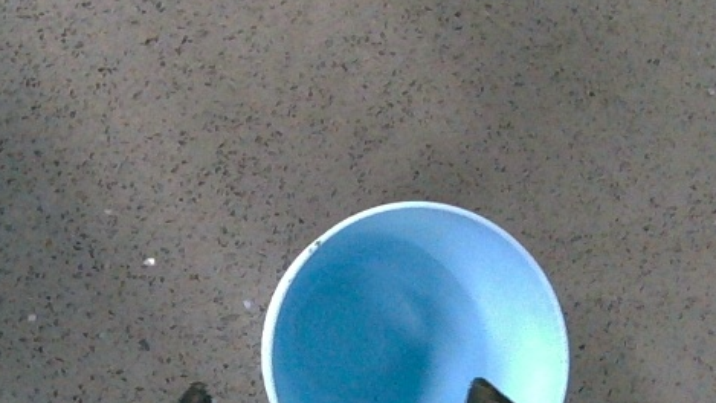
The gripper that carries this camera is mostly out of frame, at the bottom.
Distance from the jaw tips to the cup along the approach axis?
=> 11.7 centimetres
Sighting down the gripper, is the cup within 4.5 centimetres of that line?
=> no
